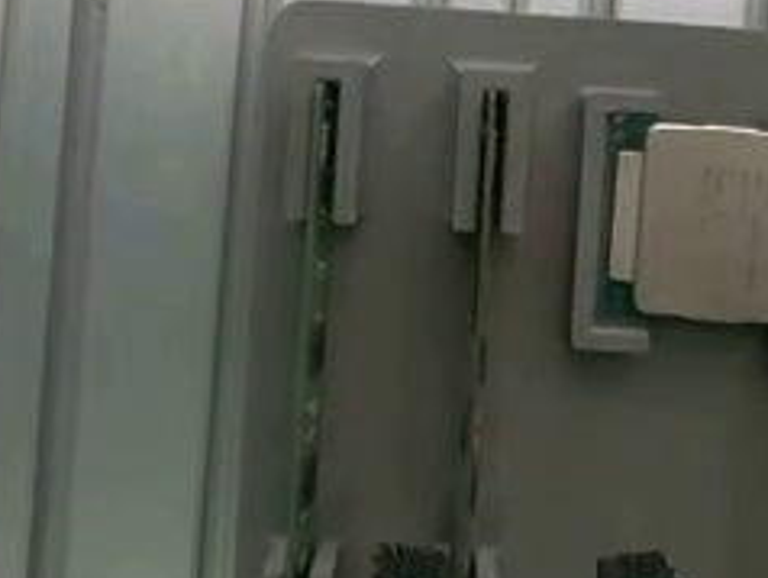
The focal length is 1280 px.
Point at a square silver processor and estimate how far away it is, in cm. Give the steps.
Position in the image: (721, 240)
Opposite edges: (714, 322), (733, 130)
Span in the image = √((733 - 714)² + (322 - 130)²) = 193 px
True span ≈ 4.3 cm
Distance = focal length × true span / span in the image = 1280 × 4.3 / 193 = 28.5 cm
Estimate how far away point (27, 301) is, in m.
0.298
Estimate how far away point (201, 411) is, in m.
0.298
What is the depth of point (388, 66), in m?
0.295
